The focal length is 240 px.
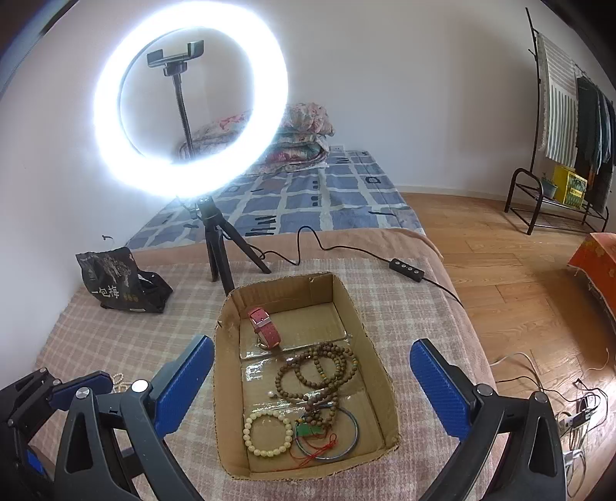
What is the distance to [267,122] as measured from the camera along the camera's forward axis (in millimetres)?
228

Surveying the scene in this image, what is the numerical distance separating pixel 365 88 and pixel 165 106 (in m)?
1.156

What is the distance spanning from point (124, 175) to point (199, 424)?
1.141ft

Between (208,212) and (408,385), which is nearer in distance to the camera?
(408,385)

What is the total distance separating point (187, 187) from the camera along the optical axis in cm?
27.2

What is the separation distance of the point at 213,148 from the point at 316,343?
103.1 centimetres

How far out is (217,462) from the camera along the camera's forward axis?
193 millimetres

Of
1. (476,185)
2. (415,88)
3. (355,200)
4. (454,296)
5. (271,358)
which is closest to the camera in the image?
(271,358)

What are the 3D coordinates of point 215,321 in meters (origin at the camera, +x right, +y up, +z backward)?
(-0.159, -0.091, -0.372)

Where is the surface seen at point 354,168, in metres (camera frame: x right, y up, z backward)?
(0.213, 0.471, -1.042)

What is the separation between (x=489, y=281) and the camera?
809 mm

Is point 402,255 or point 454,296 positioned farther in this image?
point 402,255

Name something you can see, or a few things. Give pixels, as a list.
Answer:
- metal bangle (339, 437)

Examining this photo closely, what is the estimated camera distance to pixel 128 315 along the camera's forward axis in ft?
1.276

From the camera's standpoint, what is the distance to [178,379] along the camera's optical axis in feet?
0.238

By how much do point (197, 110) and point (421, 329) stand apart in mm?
1555

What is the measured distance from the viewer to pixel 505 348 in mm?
561

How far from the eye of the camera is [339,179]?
92.6 cm
